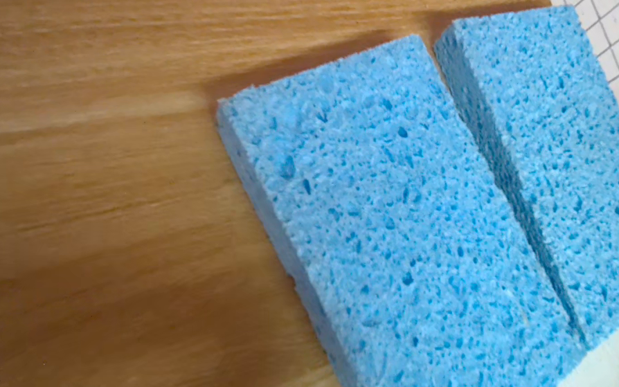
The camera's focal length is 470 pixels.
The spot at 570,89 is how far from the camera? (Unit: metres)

0.176

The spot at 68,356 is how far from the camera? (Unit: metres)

0.116

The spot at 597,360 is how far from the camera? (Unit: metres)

0.178

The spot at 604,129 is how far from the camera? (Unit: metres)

0.175

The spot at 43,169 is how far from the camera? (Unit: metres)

0.126

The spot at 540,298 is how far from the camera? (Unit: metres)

0.142

